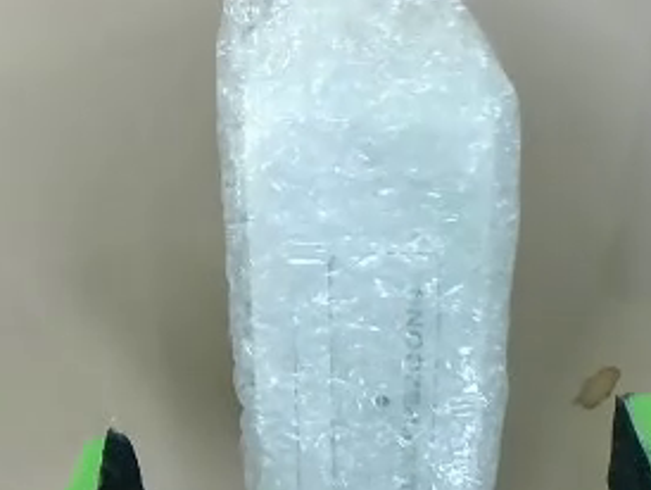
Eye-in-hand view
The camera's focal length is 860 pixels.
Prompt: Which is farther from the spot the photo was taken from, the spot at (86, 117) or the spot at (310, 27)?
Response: Between the spot at (310, 27) and the spot at (86, 117), the one that lies farther from the camera is the spot at (86, 117).

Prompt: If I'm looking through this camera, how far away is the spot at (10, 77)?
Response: The distance between the lens and the spot at (10, 77) is 23.3 cm.

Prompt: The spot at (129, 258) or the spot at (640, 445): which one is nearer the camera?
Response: Of the spot at (640, 445) and the spot at (129, 258), the one nearer the lens is the spot at (640, 445).

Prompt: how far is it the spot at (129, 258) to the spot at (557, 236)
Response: A straight line from the spot at (129, 258) to the spot at (557, 236) would be 12.5 cm long.

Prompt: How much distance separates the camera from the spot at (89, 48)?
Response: From the lens, the spot at (89, 48) is about 22.8 cm away.

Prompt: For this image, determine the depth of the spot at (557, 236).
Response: Measured from the camera, the spot at (557, 236) is 24.1 cm away.

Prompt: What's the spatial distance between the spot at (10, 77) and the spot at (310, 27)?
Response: The spot at (310, 27) lies at a distance from the spot at (10, 77) of about 12.2 cm.

